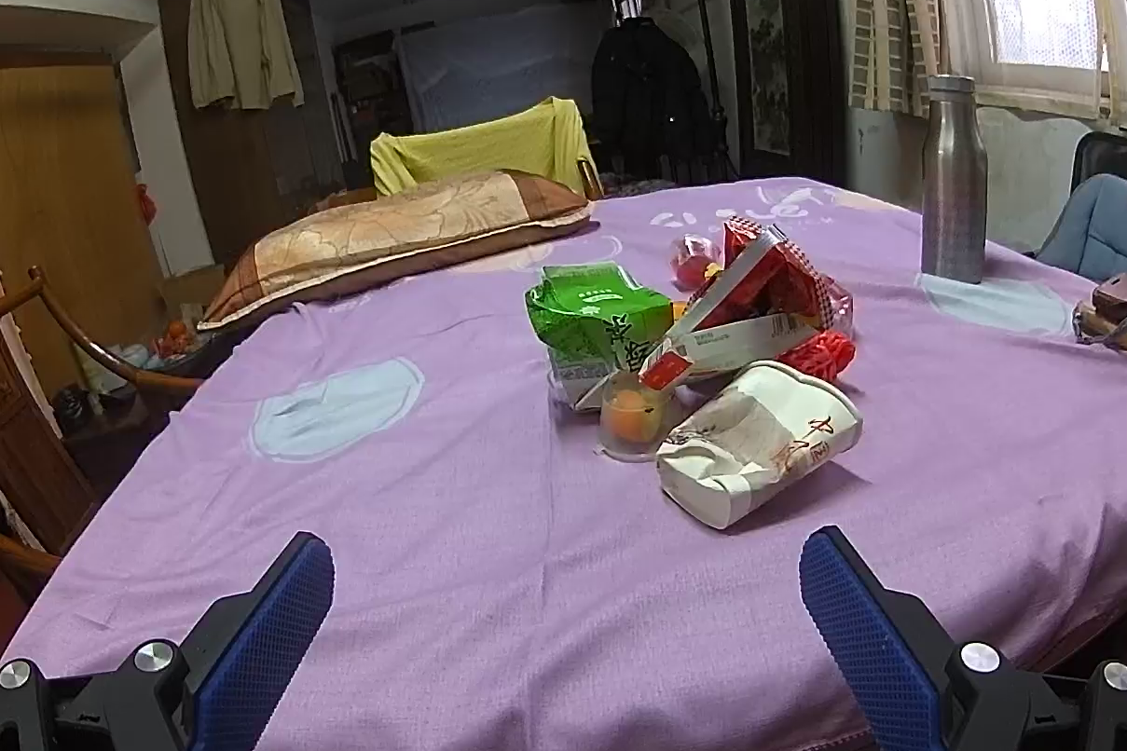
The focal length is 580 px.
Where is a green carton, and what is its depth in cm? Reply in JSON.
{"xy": [595, 321], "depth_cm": 32.3}
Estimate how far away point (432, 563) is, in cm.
26.0
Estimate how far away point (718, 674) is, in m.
0.175
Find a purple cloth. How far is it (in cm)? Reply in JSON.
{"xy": [532, 624], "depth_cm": 21.0}
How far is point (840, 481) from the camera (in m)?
0.266
